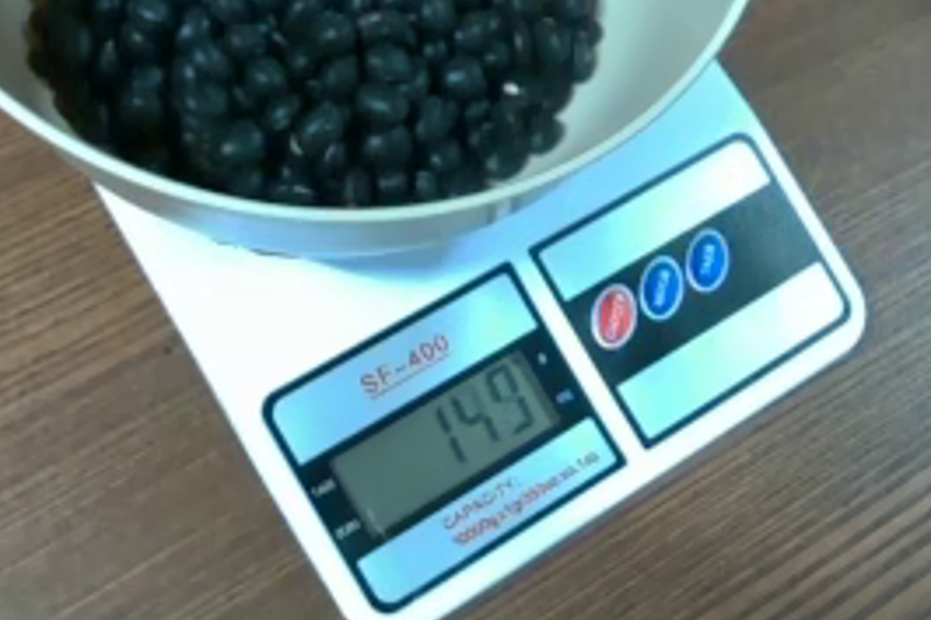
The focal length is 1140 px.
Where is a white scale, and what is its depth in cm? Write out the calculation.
Pixel: (470, 383)
Endpoints: (237, 430), (753, 120)
Apparent size = sqrt((753 - 237)**2 + (430 - 120)**2) = 602 px
Real size ~ 15.0 cm
Distance = focal length * real size / apparent size = 1140 * 15.0 / 602 = 28.4 cm
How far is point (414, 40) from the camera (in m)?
0.242
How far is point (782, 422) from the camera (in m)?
0.296
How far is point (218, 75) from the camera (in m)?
0.228
